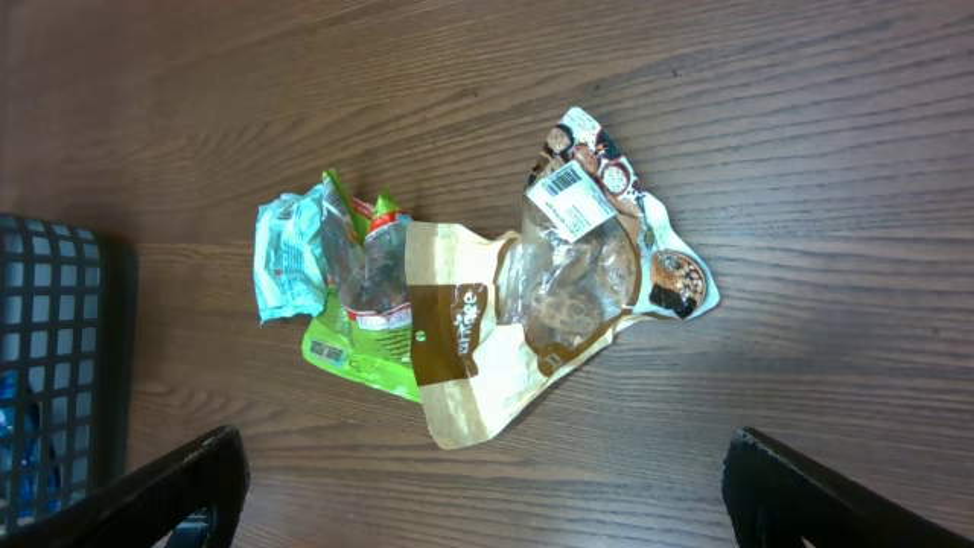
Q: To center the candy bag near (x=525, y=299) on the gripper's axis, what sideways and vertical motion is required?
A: right by 27 millimetres, down by 82 millimetres
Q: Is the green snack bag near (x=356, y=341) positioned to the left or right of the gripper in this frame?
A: left
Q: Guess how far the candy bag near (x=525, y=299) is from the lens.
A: approx. 329 millimetres
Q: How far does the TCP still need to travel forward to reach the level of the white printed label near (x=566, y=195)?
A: approx. 234 millimetres
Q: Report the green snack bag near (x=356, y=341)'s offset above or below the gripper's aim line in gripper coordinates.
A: down by 142 millimetres
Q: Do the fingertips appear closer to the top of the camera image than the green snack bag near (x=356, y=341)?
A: no
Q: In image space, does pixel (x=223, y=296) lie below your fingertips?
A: no
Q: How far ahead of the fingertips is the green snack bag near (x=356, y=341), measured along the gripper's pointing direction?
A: approx. 261 millimetres
